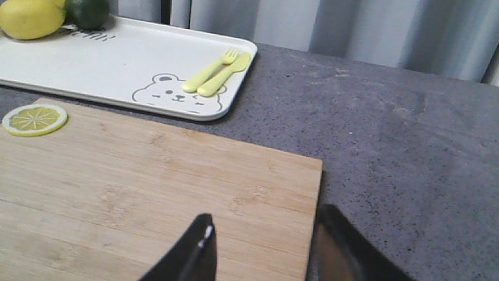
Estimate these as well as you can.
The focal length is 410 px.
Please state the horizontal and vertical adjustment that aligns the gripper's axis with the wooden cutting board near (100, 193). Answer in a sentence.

The gripper should go 14.3 cm to the left and 10.4 cm down.

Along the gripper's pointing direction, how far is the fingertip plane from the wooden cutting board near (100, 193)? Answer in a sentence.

Depth-wise, along the approach, the wooden cutting board near (100, 193) lies in front of the fingers by 20.9 cm.

